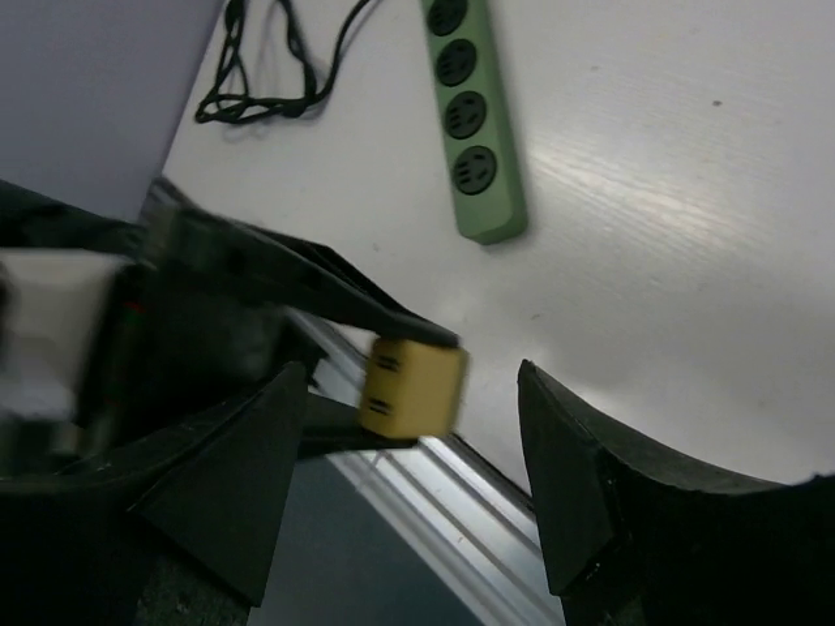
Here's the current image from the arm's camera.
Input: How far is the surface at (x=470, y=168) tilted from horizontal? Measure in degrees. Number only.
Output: 3
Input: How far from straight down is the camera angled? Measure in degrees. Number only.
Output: 35
